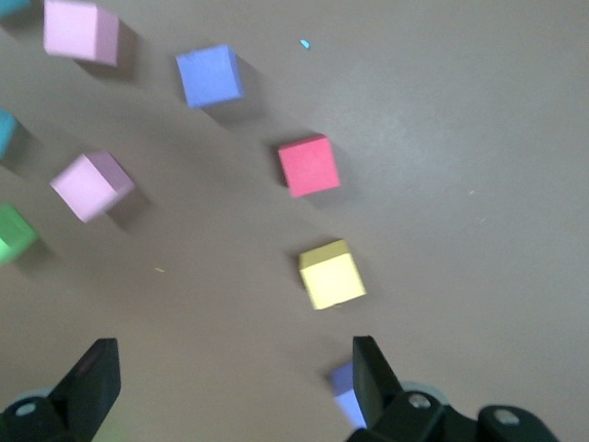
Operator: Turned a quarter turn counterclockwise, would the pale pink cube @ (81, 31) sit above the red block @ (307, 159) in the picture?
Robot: no
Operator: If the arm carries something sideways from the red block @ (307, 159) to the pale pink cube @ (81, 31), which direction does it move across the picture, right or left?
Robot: left
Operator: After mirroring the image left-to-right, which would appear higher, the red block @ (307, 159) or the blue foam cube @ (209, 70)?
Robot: the blue foam cube
